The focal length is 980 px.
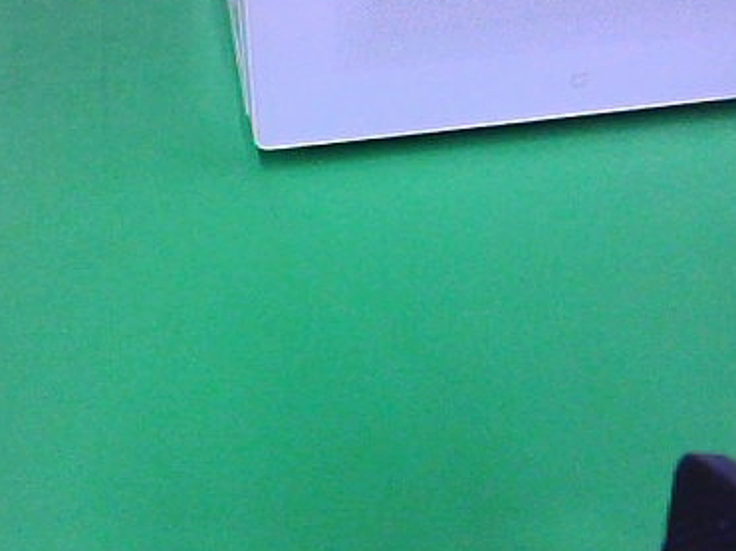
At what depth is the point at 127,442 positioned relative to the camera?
1.407ft

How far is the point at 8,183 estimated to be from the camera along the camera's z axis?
1.792 ft

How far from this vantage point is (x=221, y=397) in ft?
1.469

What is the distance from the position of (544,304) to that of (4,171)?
0.312m

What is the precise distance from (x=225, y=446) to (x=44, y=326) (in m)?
0.119

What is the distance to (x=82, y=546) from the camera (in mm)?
395

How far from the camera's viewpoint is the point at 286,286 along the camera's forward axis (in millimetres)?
495

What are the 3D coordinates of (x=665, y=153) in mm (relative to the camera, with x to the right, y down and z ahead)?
(164, -68, 565)

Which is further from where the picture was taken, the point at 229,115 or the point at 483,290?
the point at 229,115

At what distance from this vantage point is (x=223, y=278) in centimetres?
49.8

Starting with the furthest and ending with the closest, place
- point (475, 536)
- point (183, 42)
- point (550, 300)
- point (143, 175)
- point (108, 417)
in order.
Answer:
point (183, 42) > point (143, 175) > point (550, 300) > point (108, 417) > point (475, 536)

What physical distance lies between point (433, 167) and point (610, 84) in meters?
0.106

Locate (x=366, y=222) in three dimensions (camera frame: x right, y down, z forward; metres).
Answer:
(-0.001, -0.028, 0.526)

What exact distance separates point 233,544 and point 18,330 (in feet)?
0.533

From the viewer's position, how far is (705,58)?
559 millimetres

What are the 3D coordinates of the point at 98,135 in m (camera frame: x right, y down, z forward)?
(-0.162, -0.084, 0.575)

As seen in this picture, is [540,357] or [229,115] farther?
[229,115]

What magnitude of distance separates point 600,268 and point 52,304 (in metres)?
0.276

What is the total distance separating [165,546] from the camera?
396 millimetres

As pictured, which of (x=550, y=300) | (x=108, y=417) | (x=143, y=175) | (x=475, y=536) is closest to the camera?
(x=475, y=536)

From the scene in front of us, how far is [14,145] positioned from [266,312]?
8.07 inches

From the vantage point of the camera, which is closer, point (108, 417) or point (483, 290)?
point (108, 417)

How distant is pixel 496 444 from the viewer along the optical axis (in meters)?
0.433
